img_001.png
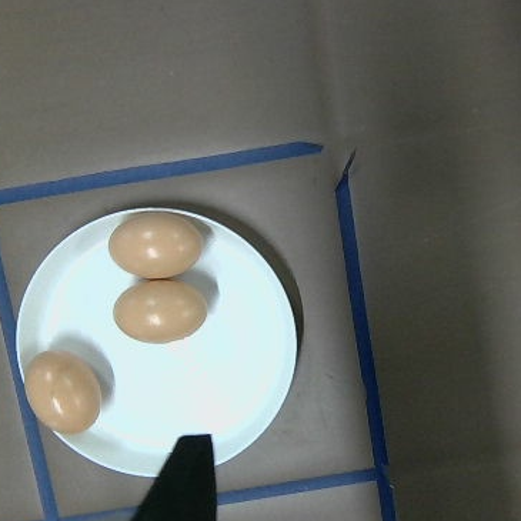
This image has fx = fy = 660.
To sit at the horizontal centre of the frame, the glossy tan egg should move right.
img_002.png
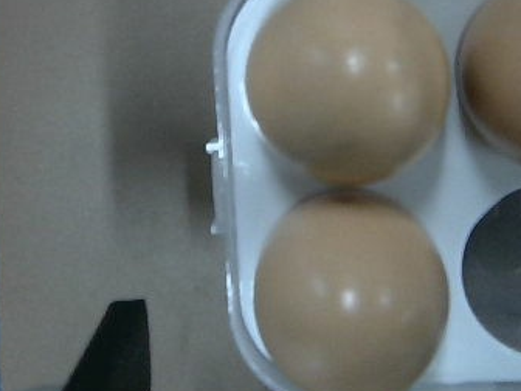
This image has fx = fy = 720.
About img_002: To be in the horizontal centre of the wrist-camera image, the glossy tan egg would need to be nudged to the left.
